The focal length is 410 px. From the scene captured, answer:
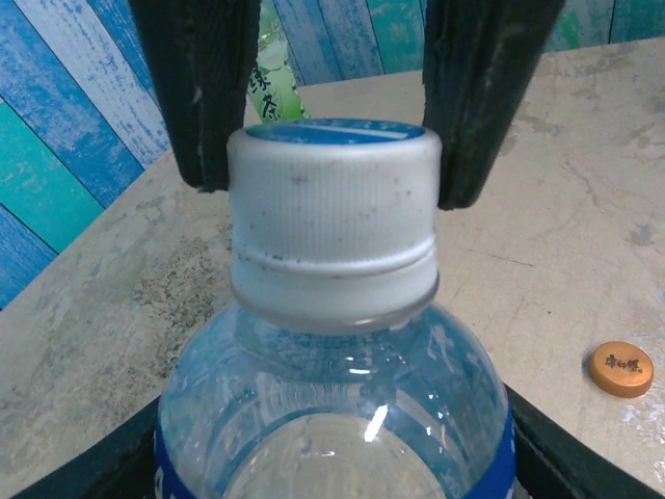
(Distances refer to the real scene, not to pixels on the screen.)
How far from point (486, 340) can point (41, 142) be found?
0.598 m

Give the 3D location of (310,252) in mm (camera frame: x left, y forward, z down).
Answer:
(3, 47, 0)

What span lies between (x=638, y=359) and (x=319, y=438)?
0.813 ft

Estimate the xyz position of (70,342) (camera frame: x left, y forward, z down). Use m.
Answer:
(0.269, 0.409, 0.094)

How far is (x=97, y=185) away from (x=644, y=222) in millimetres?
666

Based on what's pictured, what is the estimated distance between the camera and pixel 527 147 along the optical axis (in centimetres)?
40.3

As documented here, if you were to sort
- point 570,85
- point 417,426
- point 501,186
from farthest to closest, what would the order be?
1. point 570,85
2. point 501,186
3. point 417,426

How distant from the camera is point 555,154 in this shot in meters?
0.383

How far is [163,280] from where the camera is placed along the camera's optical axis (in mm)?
433

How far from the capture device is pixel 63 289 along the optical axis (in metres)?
0.481

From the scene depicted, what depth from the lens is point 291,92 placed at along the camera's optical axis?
0.446 meters

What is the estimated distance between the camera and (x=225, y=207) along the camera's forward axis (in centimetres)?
49.8

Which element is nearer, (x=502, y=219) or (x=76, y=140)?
(x=502, y=219)

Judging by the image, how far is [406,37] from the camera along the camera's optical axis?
635 mm

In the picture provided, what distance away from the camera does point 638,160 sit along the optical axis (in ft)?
1.132

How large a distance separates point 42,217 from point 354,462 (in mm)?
635

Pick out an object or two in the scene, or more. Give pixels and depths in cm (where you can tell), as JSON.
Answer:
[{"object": "orange cap", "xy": [621, 368], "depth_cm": 22.6}, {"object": "clear bottle", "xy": [333, 405]}]

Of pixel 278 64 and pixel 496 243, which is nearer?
pixel 496 243
